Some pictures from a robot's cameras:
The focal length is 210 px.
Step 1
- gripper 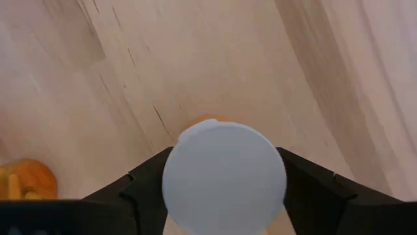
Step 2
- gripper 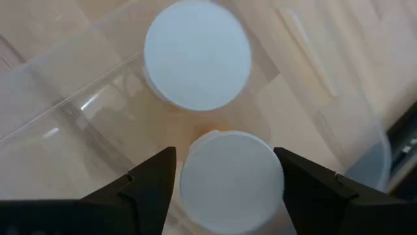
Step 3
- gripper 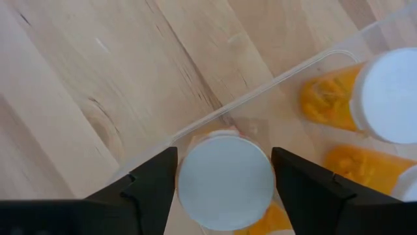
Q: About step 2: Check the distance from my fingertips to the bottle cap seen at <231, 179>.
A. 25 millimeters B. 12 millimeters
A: A. 25 millimeters
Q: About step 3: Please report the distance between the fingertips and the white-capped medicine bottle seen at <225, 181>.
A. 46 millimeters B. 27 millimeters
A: B. 27 millimeters
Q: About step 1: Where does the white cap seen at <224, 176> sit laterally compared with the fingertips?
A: left by 4 millimeters
